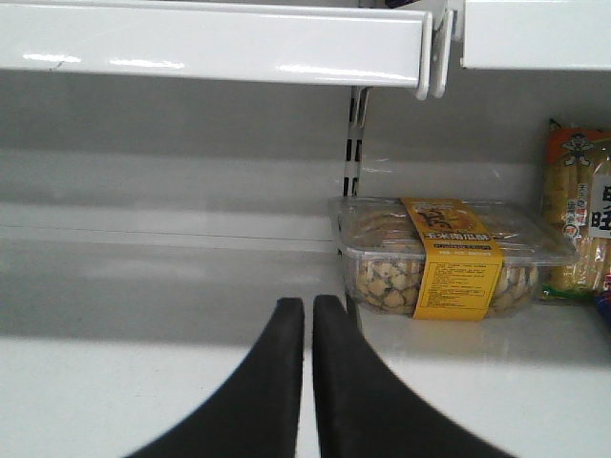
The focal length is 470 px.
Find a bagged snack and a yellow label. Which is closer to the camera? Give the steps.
Bagged snack: at (578, 162), depth: about 52.7 cm
Yellow label: at (463, 264), depth: about 45.1 cm
Depths: 45.1 < 52.7
Answer: yellow label
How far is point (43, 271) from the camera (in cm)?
57.4
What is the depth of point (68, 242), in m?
0.641
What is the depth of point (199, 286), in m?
0.552
